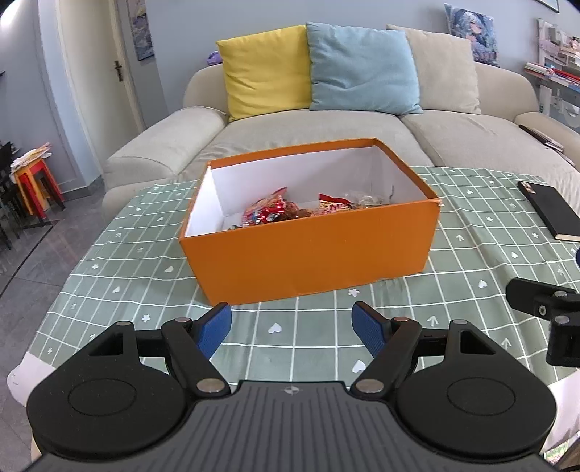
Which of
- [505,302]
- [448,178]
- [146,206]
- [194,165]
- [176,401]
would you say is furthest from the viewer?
[194,165]

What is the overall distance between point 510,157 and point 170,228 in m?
0.921

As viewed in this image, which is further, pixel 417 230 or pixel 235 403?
pixel 417 230

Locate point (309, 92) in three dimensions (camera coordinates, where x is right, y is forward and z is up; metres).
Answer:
(0.072, 0.975, 0.610)

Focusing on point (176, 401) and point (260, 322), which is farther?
point (260, 322)

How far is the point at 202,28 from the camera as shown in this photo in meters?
1.047

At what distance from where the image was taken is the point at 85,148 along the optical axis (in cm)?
163.2

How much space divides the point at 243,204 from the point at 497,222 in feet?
1.535

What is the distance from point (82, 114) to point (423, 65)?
2.413 m

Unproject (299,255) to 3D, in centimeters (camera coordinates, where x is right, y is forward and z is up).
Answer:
(0.8, 28.6, -1.2)

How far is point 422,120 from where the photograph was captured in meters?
0.800

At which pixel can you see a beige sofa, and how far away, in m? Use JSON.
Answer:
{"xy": [326, 134], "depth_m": 0.739}

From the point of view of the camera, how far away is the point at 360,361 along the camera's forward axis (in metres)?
0.256

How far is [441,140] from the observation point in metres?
0.672

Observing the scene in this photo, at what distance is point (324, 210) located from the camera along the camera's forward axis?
398 millimetres

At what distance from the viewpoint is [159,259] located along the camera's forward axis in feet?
1.367

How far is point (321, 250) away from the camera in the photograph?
28.5cm

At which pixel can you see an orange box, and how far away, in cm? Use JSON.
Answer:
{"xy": [319, 247], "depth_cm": 28.1}

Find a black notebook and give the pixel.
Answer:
(549, 208)

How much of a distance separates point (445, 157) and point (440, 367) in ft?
2.340
